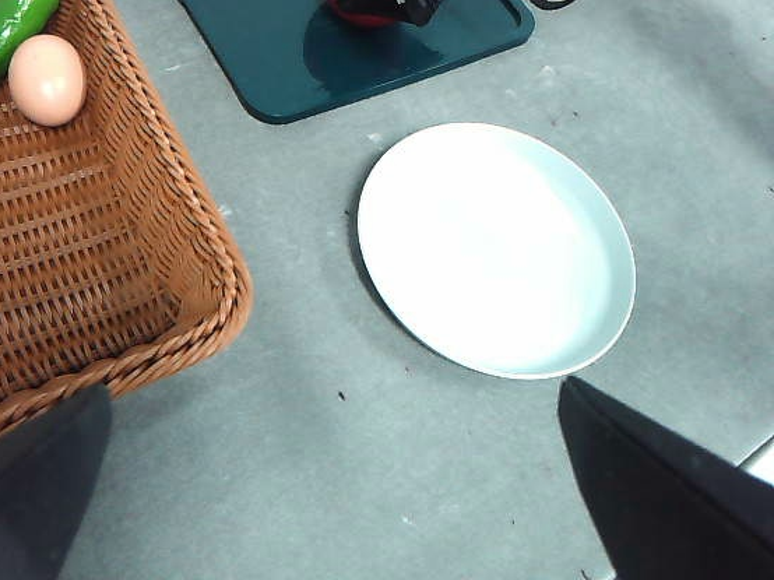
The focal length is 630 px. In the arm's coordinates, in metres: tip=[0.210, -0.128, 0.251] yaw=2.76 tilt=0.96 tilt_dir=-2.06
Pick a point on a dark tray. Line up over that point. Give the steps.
Dark tray: pixel (294, 62)
Spot straight below the gripper: (273, 565)
Gap right in the picture ≈ -0.004 m
Gap up in the picture ≈ 0.331 m
Picture right, in the arm's axes = (cos(yaw), sin(yaw)) = (cos(2.76), sin(2.76)) = (-0.928, 0.372)
Picture up, in the arm's axes = (-sin(yaw), cos(yaw)) = (-0.372, -0.928)
Move = gap right × picture right + gap up × picture up = -0.004 × (-0.928, 0.372) + 0.331 × (-0.372, -0.928) = (-0.119, -0.309) m
Target = tip + move = (0.210, -0.128) + (-0.119, -0.309) = (0.091, -0.437) m
Distance to move = √((-0.119)² + (-0.309)²) = 0.331 m
Lined up to begin with (within 0.02 m)? 0.331 ≥ 0.02, so no
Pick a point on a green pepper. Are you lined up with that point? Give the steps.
Green pepper: pixel (24, 3)
Spot straight below the gripper: (273, 565)
Gap right in the picture ≈ -0.167 m
Gap up in the picture ≈ 0.287 m
Picture right, in the arm's axes = (cos(yaw), sin(yaw)) = (cos(2.76), sin(2.76)) = (-0.928, 0.372)
Picture up, in the arm's axes = (-sin(yaw), cos(yaw)) = (-0.372, -0.928)
Move = gap right × picture right + gap up × picture up = -0.167 × (-0.928, 0.372) + 0.287 × (-0.372, -0.928) = (0.048, -0.328) m
Target = tip + move = (0.210, -0.128) + (0.048, -0.328) = (0.258, -0.456) m
Distance to move = √(0.048² + (-0.328)²) = 0.331 m
Lined up (within 0.02 m)? 0.331 ≥ 0.02, so no
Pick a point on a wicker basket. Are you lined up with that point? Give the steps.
Wicker basket: pixel (62, 259)
Spot straight below the gripper: (273, 565)
Gap right in the picture ≈ -0.128 m
Gap up in the picture ≈ 0.150 m
Picture right, in the arm's axes = (cos(yaw), sin(yaw)) = (cos(2.76), sin(2.76)) = (-0.928, 0.372)
Picture up, in the arm's axes = (-sin(yaw), cos(yaw)) = (-0.372, -0.928)
Move = gap right × picture right + gap up × picture up = -0.128 × (-0.928, 0.372) + 0.150 × (-0.372, -0.928) = (0.063, -0.187) m
Target = tip + move = (0.210, -0.128) + (0.063, -0.187) = (0.273, -0.315) m
Distance to move = √(0.063² + (-0.187)²) = 0.197 m
Lined up (within 0.02 m)? 0.197 ≥ 0.02, so no
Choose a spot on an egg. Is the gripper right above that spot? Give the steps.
Egg: pixel (45, 73)
Spot straight below the gripper: (273, 565)
Gap right in the picture ≈ -0.148 m
Gap up in the picture ≈ 0.246 m
Picture right, in the arm's axes = (cos(yaw), sin(yaw)) = (cos(2.76), sin(2.76)) = (-0.928, 0.372)
Picture up, in the arm's axes = (-sin(yaw), cos(yaw)) = (-0.372, -0.928)
Move = gap right × picture right + gap up × picture up = -0.148 × (-0.928, 0.372) + 0.246 × (-0.372, -0.928) = (0.046, -0.283) m
Target = tip + move = (0.210, -0.128) + (0.046, -0.283) = (0.256, -0.411) m
Distance to move = √(0.046² + (-0.283)²) = 0.287 m
Lined up (within 0.02 m)? 0.287 ≥ 0.02, so no
